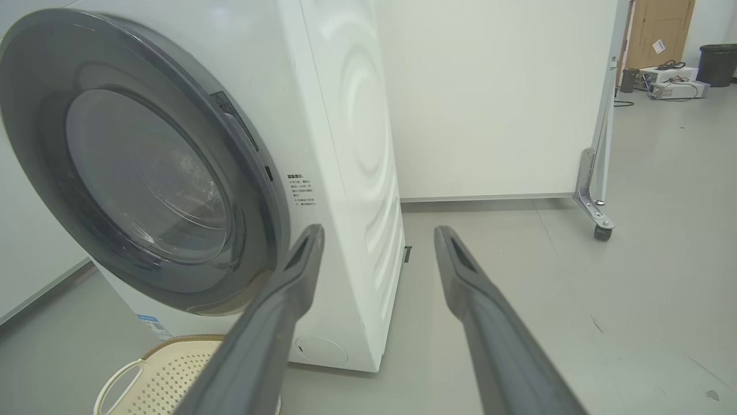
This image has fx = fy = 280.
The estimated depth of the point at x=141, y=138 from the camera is 0.40 meters.
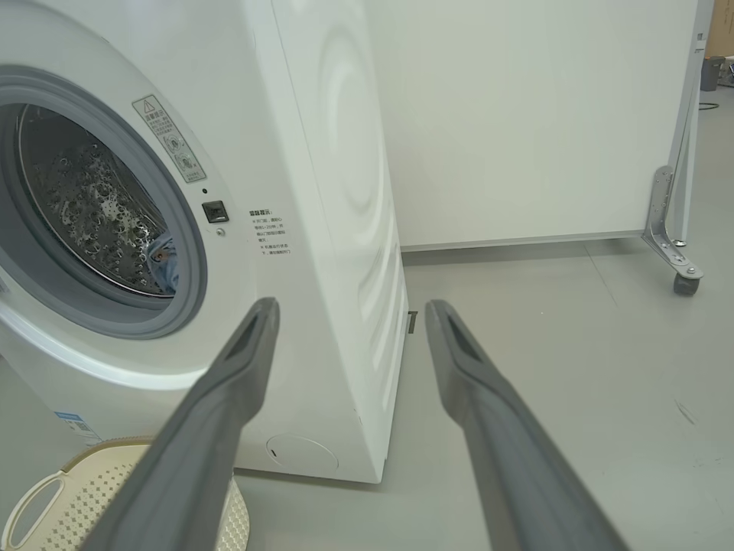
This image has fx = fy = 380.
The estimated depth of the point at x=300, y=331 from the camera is 0.39 meters.
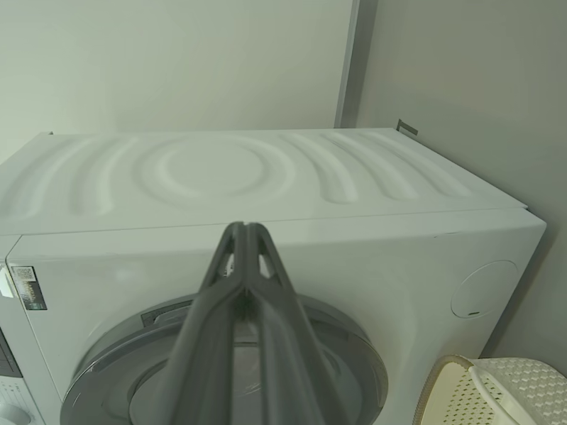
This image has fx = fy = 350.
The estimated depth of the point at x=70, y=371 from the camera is 0.41 meters.
